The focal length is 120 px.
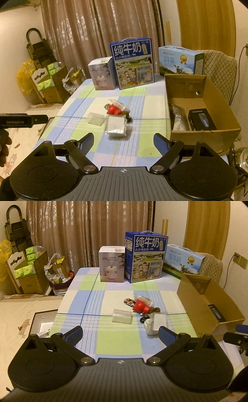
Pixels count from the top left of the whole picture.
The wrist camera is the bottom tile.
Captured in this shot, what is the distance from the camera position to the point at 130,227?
131.5 cm

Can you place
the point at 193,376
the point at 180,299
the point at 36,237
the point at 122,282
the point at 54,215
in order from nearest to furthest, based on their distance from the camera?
the point at 193,376 → the point at 180,299 → the point at 122,282 → the point at 54,215 → the point at 36,237

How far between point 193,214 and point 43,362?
99.3 cm

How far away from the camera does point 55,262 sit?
3.371ft

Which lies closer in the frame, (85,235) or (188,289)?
(188,289)

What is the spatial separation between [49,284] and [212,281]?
1.440 metres

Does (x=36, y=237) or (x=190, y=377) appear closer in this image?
(x=190, y=377)

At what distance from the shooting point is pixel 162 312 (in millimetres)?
486

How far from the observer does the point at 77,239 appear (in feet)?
4.605

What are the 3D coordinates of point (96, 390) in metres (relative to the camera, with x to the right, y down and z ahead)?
(-0.011, 0.040, 0.038)

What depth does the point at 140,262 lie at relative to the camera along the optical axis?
59.3 cm

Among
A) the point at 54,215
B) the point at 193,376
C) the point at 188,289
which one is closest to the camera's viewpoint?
the point at 193,376

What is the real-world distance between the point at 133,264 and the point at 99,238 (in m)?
1.108

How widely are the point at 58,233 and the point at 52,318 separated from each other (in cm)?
126.4

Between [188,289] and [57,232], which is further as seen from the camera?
[57,232]

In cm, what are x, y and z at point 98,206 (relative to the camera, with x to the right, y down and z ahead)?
(-29.1, -120.9, 111.9)

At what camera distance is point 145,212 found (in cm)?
113.6

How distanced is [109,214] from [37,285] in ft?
3.964

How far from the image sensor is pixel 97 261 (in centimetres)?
157.5

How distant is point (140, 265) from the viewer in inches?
23.91

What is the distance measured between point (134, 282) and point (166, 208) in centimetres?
93.2

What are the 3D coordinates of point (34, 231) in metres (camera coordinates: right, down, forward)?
(-1.359, -1.060, 1.182)

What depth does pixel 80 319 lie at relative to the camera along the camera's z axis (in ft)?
1.447
